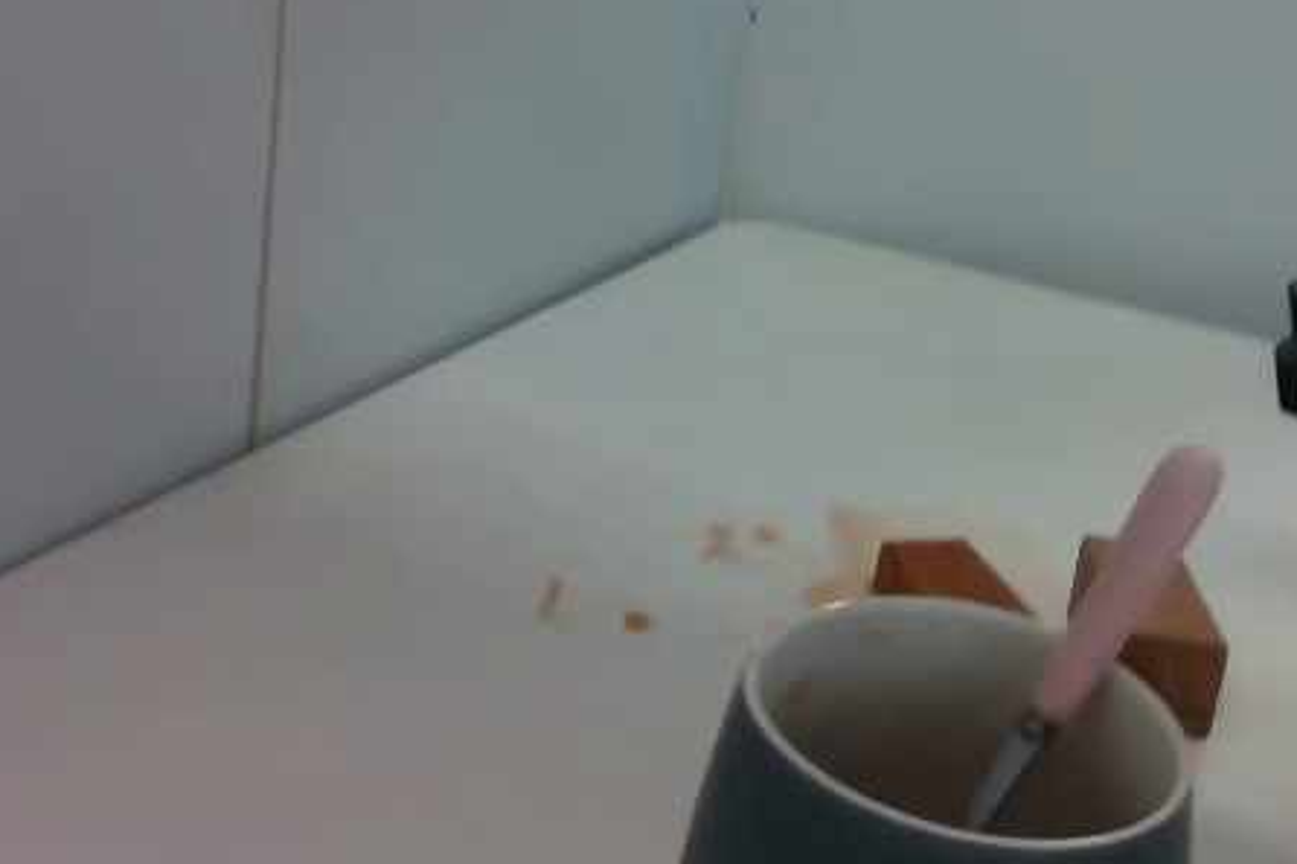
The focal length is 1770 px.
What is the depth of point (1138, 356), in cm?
82.7
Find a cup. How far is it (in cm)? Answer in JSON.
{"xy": [926, 862], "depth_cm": 27.1}
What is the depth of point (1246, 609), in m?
0.577
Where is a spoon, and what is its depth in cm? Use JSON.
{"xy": [1121, 586], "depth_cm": 33.0}
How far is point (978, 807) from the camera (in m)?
0.326
